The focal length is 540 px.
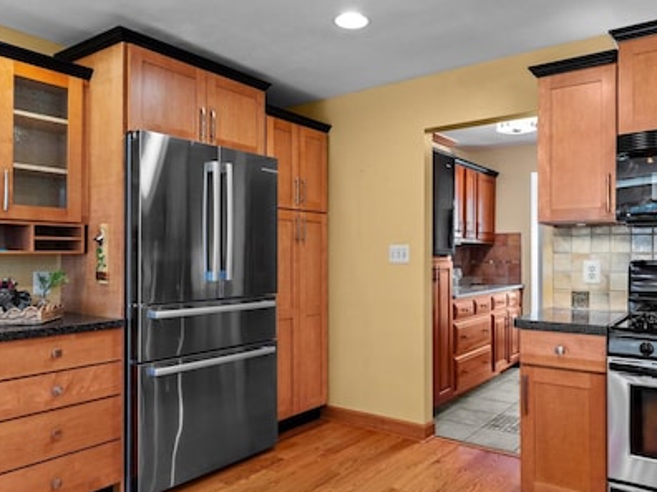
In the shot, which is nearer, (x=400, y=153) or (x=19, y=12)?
(x=19, y=12)

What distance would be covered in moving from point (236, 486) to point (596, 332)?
6.46ft

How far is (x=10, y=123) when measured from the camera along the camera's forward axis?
2.67 meters

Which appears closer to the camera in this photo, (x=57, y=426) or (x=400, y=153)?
(x=57, y=426)

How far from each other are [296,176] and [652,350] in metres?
2.46

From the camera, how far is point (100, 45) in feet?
9.29

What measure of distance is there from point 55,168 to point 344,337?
2.12 m

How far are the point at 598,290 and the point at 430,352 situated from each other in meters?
1.21

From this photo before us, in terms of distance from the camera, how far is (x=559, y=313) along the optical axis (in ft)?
8.66

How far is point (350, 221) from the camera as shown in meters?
3.90

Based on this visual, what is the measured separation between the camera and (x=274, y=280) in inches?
130

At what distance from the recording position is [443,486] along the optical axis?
9.09 ft

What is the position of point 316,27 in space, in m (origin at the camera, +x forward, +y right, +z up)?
(2.82, -0.06, 1.13)

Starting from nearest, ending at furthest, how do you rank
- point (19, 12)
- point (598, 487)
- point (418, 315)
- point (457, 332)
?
point (598, 487), point (19, 12), point (418, 315), point (457, 332)

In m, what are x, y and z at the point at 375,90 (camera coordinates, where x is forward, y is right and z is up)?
(3.79, 0.34, 1.10)

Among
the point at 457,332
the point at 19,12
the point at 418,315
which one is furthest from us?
the point at 457,332

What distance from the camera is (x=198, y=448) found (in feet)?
9.40

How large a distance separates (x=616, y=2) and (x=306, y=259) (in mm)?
2398

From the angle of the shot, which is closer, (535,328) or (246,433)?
(535,328)

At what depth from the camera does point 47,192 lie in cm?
285

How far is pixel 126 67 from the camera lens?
108 inches

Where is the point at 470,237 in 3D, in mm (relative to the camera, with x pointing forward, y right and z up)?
(5179, 1406, 81)

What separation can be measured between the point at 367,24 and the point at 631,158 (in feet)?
4.75
